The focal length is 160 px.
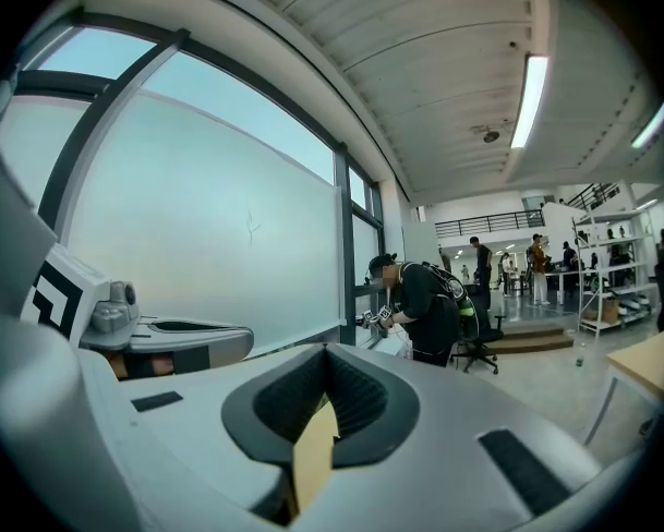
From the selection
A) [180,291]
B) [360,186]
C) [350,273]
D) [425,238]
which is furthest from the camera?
[360,186]

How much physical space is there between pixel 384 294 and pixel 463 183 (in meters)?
2.568

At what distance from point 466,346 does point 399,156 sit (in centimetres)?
293.2

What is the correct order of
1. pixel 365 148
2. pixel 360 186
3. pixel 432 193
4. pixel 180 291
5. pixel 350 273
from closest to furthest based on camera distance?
1. pixel 180 291
2. pixel 350 273
3. pixel 365 148
4. pixel 360 186
5. pixel 432 193

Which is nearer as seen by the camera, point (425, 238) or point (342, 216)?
point (342, 216)

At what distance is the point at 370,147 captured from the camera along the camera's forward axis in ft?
5.164

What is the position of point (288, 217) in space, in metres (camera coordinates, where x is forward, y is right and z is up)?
(0.998, -0.276, 0.308)

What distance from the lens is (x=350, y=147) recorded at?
158.3cm

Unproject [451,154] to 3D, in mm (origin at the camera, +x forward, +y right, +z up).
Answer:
(1800, 1743, 1604)

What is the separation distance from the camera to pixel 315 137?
1332 millimetres

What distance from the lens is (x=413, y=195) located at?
117.76 inches

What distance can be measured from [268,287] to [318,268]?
434mm

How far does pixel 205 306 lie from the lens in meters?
0.587

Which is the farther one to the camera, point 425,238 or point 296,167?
point 425,238

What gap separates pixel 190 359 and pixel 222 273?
2.296 ft

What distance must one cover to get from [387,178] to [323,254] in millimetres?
1708

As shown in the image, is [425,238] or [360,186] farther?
[360,186]

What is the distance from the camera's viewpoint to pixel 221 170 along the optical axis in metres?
0.657

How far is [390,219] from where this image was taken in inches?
82.71

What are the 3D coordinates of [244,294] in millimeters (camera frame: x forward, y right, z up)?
(741, -425, -143)

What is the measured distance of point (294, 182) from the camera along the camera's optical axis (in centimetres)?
105.7

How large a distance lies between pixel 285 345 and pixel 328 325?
42.2 cm

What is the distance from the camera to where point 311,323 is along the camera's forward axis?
108.7cm
